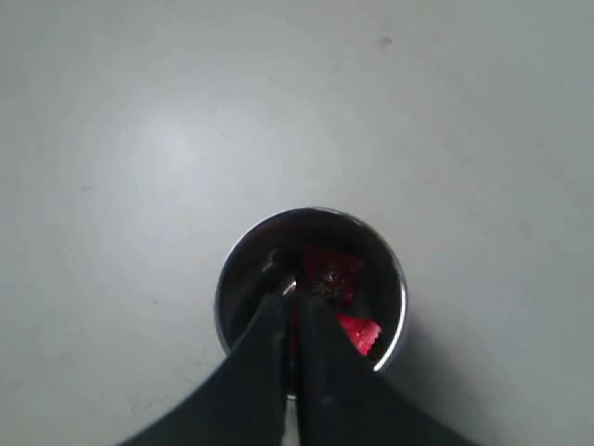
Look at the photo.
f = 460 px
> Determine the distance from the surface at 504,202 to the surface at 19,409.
~26.7 cm
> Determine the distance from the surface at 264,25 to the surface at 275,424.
~29.0 cm
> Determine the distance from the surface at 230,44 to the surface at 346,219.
~18.8 cm
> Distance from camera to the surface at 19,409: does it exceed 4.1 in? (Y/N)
Y
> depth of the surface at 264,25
Around 31.1 cm.
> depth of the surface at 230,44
Approximately 30.8 cm.
